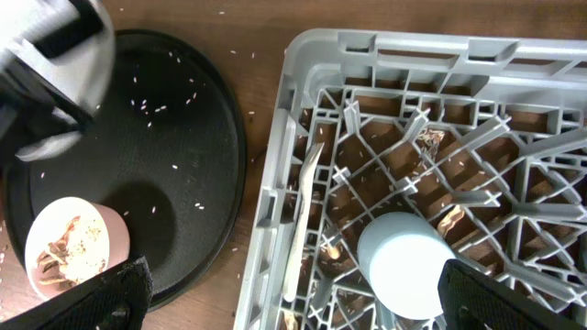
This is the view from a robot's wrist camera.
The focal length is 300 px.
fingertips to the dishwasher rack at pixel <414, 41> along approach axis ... 17.0 cm
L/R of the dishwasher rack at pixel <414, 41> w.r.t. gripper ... Right
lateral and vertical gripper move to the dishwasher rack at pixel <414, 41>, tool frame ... 9.2 cm right, 6.3 cm up
